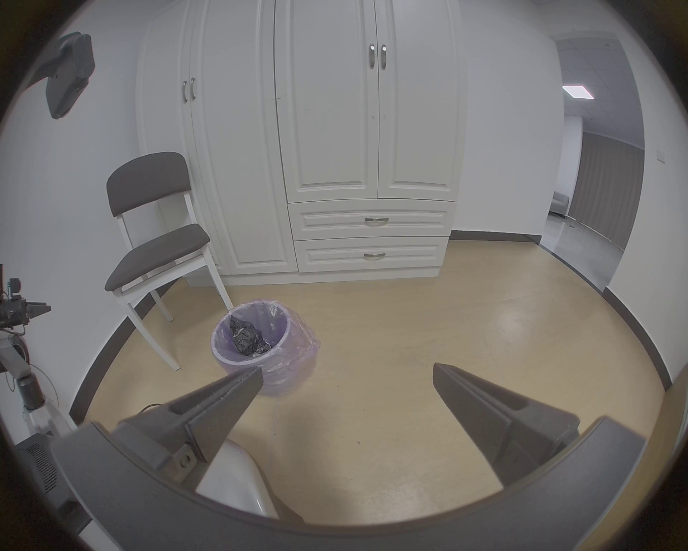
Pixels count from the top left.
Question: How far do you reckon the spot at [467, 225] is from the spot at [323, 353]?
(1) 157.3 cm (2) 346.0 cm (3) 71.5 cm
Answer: 1

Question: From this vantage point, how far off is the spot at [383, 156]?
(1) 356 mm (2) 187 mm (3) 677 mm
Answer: 3

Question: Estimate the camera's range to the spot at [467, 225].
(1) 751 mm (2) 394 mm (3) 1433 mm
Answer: 3

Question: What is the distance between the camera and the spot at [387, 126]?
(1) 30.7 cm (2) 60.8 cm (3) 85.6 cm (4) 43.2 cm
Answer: 2

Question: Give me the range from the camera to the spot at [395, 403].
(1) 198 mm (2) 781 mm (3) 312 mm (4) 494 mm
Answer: 4

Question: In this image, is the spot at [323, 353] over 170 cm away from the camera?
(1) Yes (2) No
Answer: 2

